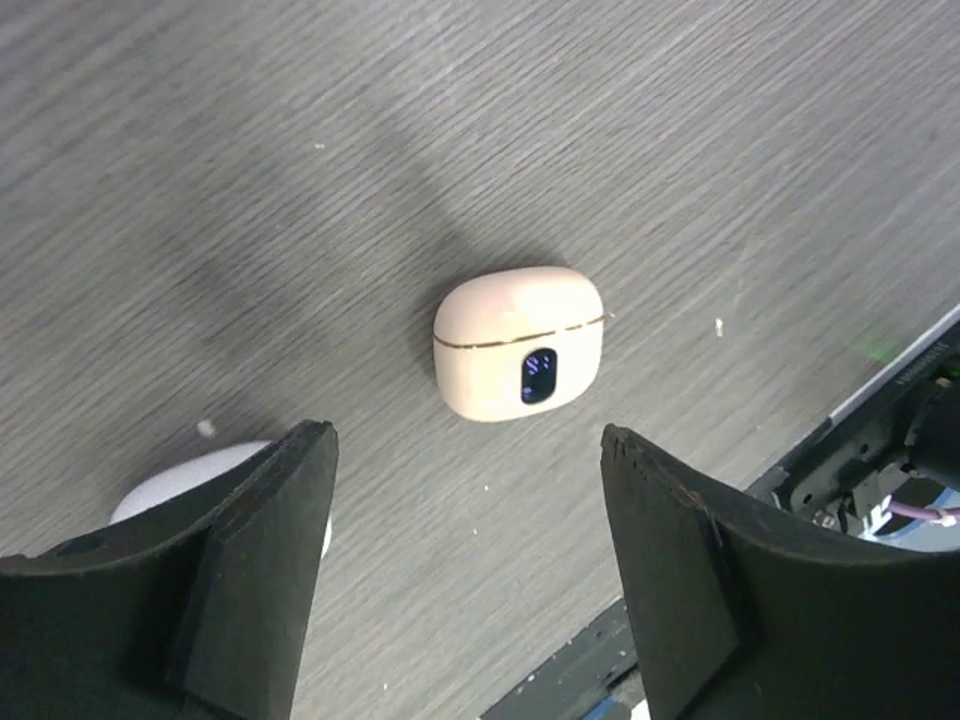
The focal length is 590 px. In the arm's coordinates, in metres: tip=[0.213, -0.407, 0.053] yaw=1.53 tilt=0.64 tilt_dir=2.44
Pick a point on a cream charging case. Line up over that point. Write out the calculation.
Cream charging case: at (518, 333)
Spot straight below the gripper: (415, 377)
Gap right in the picture ~ 0.022 m
Gap up in the picture ~ 0.019 m
Picture right, in the arm's axes = (cos(yaw), sin(yaw)) = (cos(1.53), sin(1.53)) = (0.041, 0.999)
Picture up, in the arm's axes = (-sin(yaw), cos(yaw)) = (-0.999, 0.041)
Move = gap right * picture right + gap up * picture up = 0.022 * (0.041, 0.999) + 0.019 * (-0.999, 0.041) = (-0.018, 0.023) m
New position = tip + move = (0.213, -0.407) + (-0.018, 0.023) = (0.195, -0.384) m
Length of the move = sqrt((-0.018)**2 + 0.023**2) = 0.029 m
Already lined up (within 0.02 m)? 0.029 >= 0.02, so no
